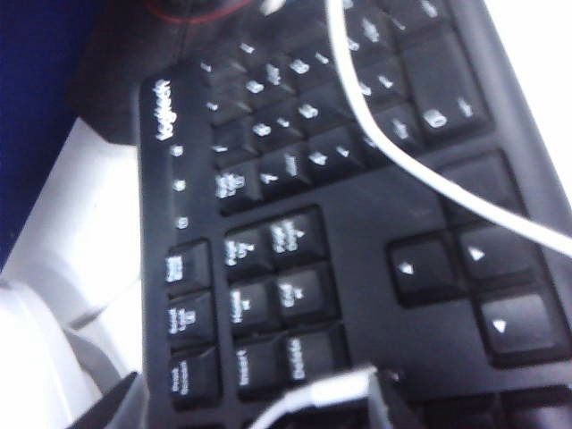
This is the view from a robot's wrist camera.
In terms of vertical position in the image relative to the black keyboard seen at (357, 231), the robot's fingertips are further down.
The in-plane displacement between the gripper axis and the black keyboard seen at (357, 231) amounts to 2.9 centimeters to the right and 1.2 centimeters up.
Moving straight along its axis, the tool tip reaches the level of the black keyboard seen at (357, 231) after 4.6 centimeters.
